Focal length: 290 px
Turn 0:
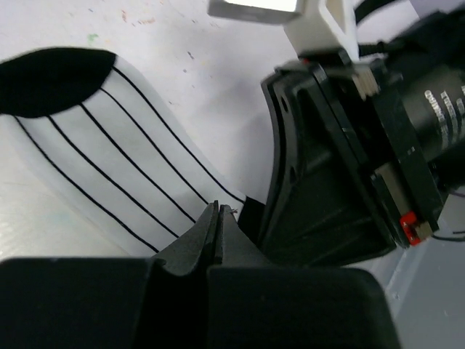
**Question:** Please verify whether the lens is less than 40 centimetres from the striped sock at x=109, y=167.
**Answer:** yes

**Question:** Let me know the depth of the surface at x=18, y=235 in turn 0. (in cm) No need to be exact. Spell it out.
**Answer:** fourteen centimetres

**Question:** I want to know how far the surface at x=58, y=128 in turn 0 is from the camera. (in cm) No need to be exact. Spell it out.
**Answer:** sixteen centimetres

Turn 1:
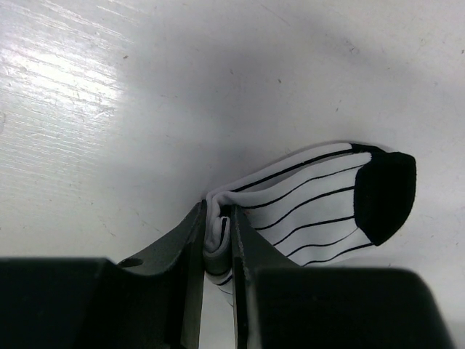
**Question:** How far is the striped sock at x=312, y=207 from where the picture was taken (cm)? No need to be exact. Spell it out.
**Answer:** sixteen centimetres

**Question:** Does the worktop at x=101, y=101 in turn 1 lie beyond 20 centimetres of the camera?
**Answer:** no

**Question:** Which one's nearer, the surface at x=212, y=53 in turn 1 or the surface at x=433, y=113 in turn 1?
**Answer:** the surface at x=212, y=53 in turn 1

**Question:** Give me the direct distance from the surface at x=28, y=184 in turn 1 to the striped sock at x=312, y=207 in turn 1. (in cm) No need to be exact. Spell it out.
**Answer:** fifteen centimetres

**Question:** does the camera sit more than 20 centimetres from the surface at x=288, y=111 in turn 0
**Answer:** no

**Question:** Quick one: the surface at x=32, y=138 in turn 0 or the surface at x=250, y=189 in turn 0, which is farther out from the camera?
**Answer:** the surface at x=250, y=189 in turn 0

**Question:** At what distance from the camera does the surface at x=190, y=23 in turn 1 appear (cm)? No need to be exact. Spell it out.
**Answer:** eleven centimetres

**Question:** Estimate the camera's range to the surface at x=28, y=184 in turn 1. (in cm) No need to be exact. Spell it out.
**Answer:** thirteen centimetres

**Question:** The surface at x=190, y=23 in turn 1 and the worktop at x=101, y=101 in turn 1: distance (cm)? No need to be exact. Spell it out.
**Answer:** five centimetres

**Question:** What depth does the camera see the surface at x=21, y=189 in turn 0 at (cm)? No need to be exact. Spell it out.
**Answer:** fourteen centimetres

